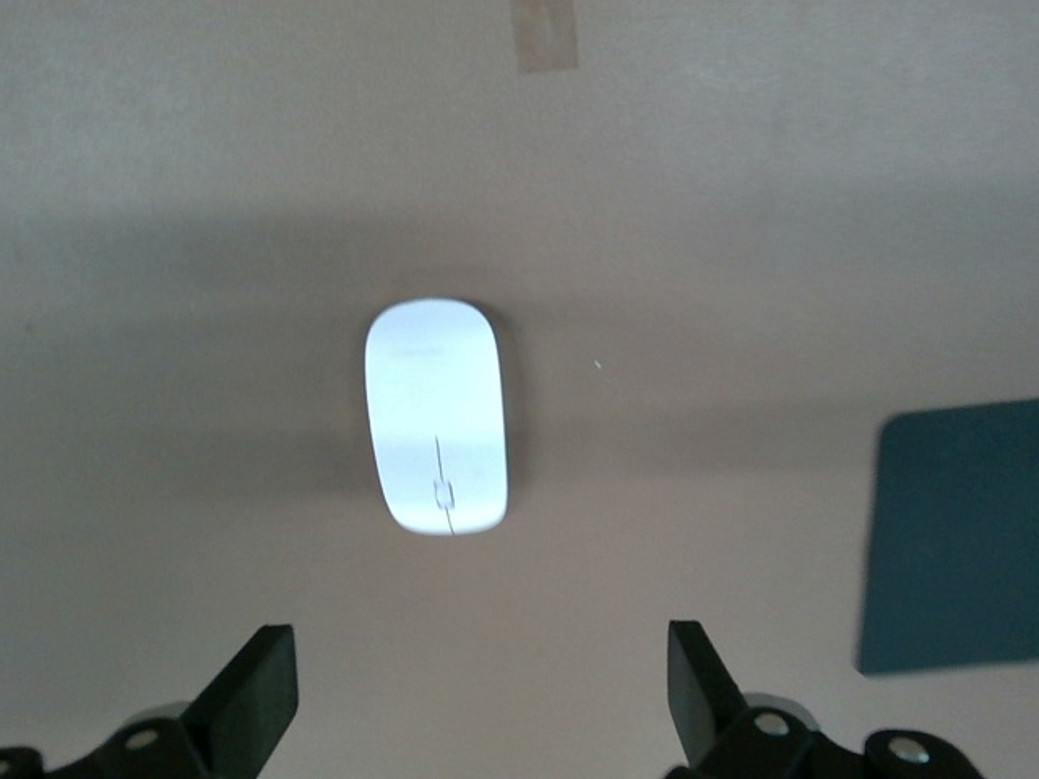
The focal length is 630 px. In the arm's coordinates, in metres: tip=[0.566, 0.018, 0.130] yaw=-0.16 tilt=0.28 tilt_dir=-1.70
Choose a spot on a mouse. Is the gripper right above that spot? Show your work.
Mouse: at (440, 416)
Spot straight below the gripper: (497, 439)
Gap right in the picture ≈ -0.024 m
Gap up in the picture ≈ 0.012 m
Picture right, in the arm's axes = (cos(yaw), sin(yaw)) = (cos(-0.16), sin(-0.16)) = (0.987, -0.159)
Picture up, in the arm's axes = (-sin(yaw), cos(yaw)) = (0.159, 0.987)
Move = gap right × picture right + gap up × picture up = -0.024 × (0.987, -0.159) + 0.012 × (0.159, 0.987) = (-0.022, 0.016) m
Goal = tip + move = (0.566, 0.018) + (-0.022, 0.016) = (0.544, 0.034) m
Distance to move = √((-0.022)² + 0.016²) = 0.027 m
Lined up (within 0.02 m)? 0.027 ≥ 0.02, so no
